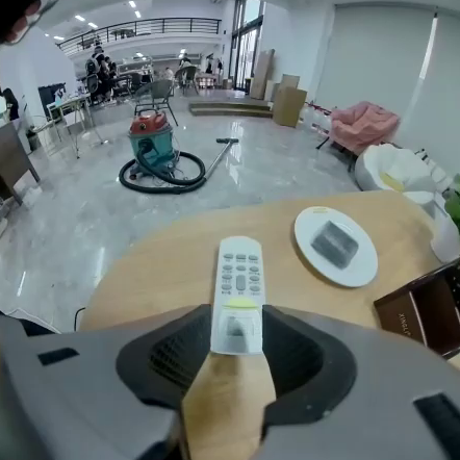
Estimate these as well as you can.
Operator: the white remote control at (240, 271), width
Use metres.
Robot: 0.051 metres
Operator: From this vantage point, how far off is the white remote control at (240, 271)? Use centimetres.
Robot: 16.9 centimetres
